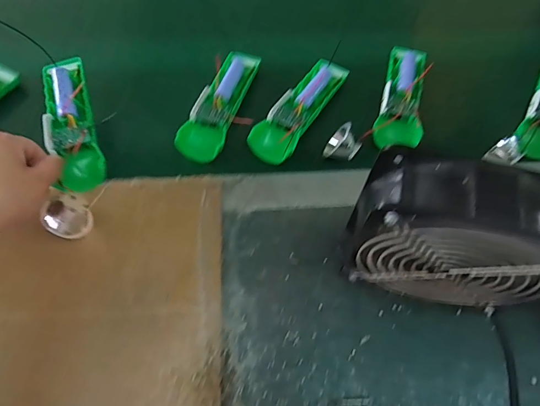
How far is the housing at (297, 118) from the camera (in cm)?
46.5
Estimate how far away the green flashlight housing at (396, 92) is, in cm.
46.4
